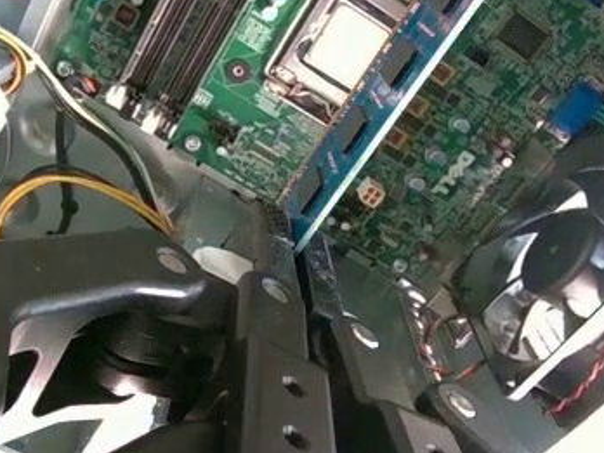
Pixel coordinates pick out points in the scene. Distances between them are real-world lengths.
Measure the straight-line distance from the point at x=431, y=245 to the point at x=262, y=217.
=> 0.24m
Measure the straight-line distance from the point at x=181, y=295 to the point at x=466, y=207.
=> 0.28m
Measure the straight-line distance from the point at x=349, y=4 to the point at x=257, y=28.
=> 0.04m
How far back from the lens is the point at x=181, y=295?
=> 0.11m
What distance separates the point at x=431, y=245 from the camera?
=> 0.39m
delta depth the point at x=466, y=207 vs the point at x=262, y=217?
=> 0.21m
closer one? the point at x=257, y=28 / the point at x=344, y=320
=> The point at x=344, y=320
